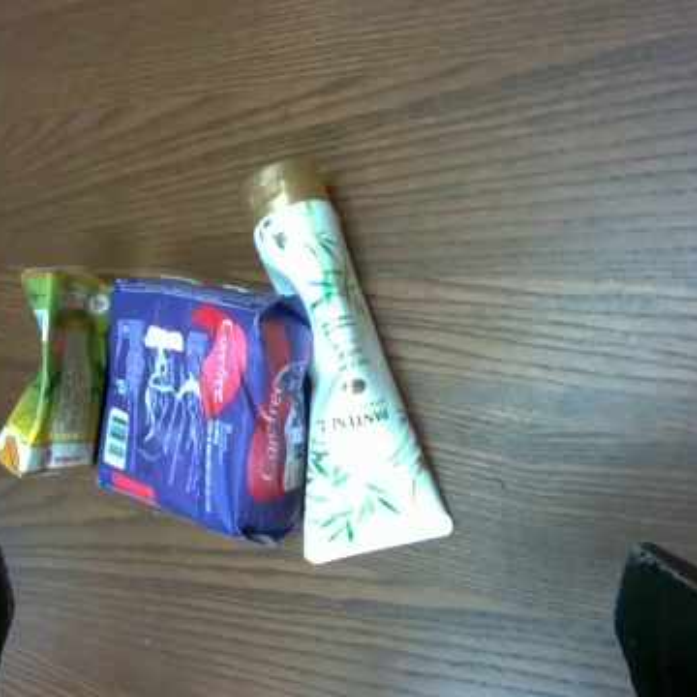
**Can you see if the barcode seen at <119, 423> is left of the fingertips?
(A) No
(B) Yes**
B

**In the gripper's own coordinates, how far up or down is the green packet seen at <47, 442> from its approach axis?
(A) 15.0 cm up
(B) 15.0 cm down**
B

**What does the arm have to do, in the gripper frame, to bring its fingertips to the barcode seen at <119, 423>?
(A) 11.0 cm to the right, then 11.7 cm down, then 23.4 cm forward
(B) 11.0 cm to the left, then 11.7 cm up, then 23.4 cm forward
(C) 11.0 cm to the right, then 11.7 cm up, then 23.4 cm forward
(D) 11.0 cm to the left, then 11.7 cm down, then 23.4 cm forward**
D

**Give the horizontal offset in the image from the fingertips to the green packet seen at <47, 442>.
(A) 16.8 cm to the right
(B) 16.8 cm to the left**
B

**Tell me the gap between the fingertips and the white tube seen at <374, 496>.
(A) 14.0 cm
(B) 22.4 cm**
B

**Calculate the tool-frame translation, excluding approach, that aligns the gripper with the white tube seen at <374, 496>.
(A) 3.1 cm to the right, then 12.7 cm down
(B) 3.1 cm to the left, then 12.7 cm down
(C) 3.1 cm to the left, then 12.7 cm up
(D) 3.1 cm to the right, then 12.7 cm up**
A

